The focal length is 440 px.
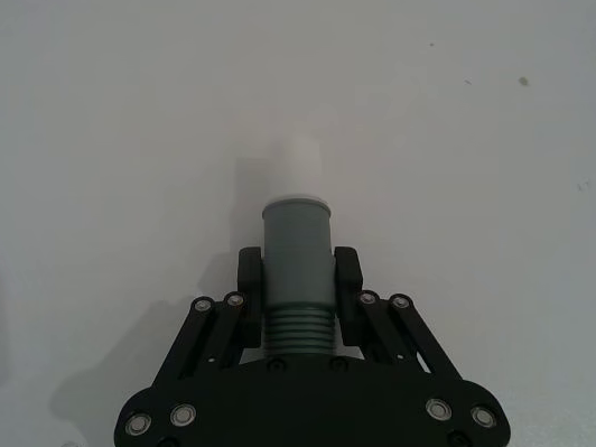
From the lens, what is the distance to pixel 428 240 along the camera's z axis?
0.592ft

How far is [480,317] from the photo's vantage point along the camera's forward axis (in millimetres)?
169

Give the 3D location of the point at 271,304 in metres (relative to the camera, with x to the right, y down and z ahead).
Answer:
(-0.009, 0.027, 0.147)

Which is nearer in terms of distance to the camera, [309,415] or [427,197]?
[309,415]

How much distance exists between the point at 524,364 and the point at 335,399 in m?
0.097

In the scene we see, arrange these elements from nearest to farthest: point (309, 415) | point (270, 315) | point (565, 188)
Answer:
point (309, 415)
point (270, 315)
point (565, 188)

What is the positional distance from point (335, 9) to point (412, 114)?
80 millimetres

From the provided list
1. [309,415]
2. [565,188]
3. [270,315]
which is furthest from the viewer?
[565,188]

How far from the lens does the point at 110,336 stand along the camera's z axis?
17.2cm

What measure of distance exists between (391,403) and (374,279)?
73 millimetres

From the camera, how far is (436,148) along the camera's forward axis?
200 mm

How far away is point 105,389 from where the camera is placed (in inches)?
6.46

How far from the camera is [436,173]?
7.64 inches

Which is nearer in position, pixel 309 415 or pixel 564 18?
pixel 309 415

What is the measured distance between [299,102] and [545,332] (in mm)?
143

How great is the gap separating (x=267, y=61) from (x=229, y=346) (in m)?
0.153

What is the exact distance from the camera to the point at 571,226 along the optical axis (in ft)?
0.635

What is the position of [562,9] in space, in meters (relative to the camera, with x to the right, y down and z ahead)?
(0.159, -0.128, 0.264)

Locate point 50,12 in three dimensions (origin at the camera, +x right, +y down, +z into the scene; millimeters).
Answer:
(-142, -121, 244)

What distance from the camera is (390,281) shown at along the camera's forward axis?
0.172 m

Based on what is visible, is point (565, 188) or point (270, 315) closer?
point (270, 315)

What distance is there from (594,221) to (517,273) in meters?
0.052

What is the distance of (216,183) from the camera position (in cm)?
20.3
